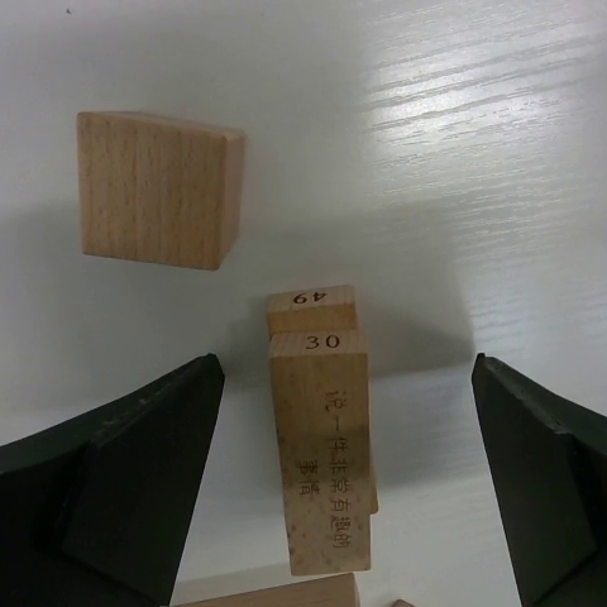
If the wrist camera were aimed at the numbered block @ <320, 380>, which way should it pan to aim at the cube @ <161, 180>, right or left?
left
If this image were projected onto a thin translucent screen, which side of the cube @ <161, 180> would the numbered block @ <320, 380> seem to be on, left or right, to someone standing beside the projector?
right
